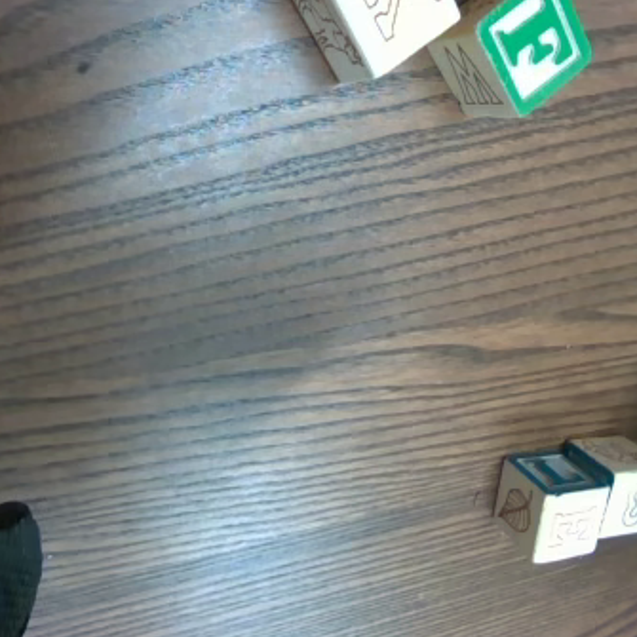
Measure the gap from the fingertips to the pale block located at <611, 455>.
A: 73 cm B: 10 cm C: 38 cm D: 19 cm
D
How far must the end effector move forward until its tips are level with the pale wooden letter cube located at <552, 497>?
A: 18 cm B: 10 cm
B
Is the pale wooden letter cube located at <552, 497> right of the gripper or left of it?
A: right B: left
A
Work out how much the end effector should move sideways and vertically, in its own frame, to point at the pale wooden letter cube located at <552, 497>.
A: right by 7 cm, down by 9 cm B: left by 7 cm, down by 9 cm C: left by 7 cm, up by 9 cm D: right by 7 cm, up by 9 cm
A
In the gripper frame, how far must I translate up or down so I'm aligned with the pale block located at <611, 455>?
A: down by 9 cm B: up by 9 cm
A
